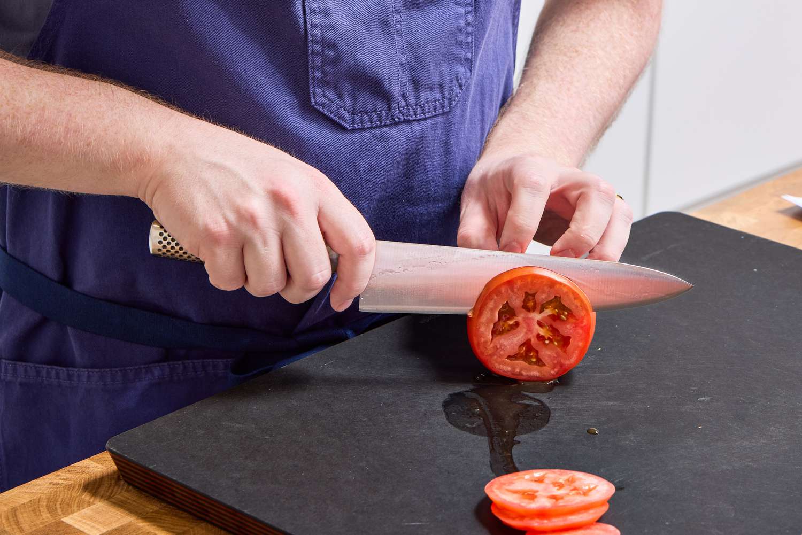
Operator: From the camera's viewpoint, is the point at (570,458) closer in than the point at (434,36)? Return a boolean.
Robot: true
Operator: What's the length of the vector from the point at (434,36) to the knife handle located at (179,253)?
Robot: 218 millimeters
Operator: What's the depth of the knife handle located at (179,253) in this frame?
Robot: 758 millimeters
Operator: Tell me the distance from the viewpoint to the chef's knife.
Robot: 796 millimeters
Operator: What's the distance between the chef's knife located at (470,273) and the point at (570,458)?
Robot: 146 millimeters
